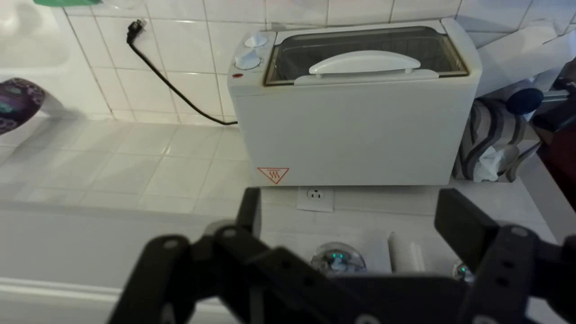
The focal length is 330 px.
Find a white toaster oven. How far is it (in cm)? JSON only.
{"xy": [356, 131], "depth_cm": 52.2}
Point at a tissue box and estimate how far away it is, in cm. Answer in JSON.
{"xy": [500, 144], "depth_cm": 61.0}
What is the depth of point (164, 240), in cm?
10.7
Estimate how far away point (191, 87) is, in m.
0.74
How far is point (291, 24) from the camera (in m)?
0.62
